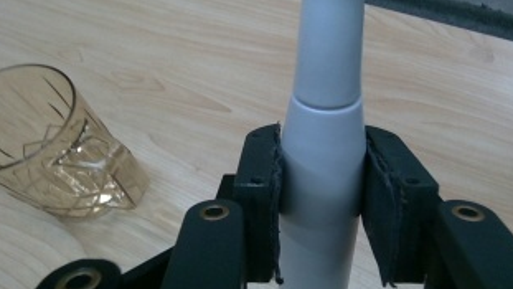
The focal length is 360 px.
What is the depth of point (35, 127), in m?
0.271
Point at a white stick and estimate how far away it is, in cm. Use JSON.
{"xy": [324, 142], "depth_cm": 8.4}
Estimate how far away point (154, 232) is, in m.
0.274
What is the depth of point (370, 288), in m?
0.251
